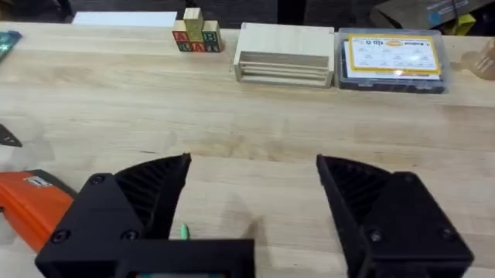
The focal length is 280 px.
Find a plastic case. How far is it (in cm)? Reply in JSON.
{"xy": [390, 81], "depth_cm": 51.4}
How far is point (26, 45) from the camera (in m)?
0.662
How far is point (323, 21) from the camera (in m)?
1.827
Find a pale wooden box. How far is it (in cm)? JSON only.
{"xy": [284, 52], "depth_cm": 53.4}
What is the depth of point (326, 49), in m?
0.532
